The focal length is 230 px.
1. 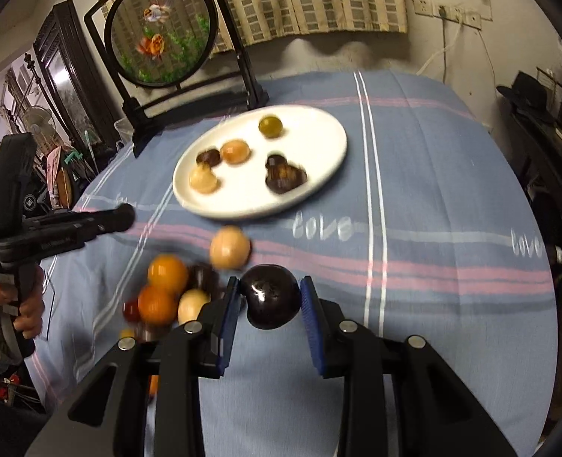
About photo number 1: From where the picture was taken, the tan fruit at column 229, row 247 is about 0.221 m away.
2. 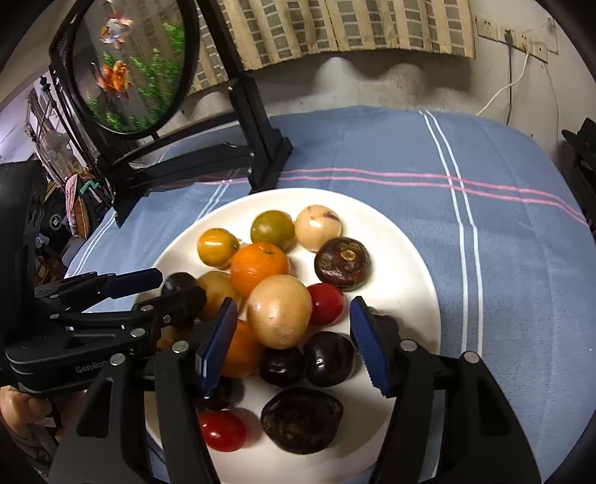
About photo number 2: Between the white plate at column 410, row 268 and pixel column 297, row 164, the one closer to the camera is the white plate at column 410, row 268.
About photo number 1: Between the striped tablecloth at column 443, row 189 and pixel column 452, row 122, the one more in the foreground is the striped tablecloth at column 443, row 189.
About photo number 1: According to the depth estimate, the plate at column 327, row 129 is 0.311 m from the camera.
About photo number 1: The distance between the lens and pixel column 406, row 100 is 0.331 m.
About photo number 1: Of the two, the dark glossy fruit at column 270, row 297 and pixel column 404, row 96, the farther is pixel column 404, row 96.
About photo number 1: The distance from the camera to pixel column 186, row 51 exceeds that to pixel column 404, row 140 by 0.076 m.
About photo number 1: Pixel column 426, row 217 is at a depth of 0.202 m.
